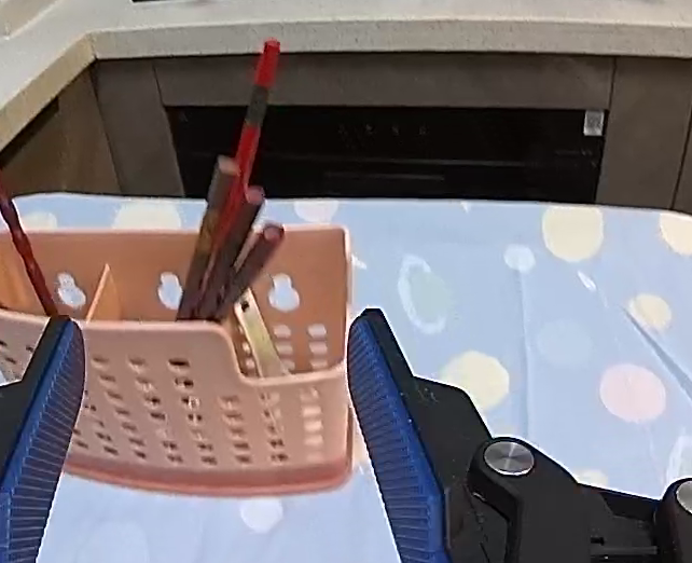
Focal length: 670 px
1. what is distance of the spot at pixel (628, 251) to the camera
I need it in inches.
19.4 in
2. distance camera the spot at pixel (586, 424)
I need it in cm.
39.1 cm
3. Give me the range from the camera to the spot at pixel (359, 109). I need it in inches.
32.7 in
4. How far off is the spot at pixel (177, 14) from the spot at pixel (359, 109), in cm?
26.8 cm
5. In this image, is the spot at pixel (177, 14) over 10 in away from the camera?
Yes
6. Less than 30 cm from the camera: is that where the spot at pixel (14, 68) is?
No
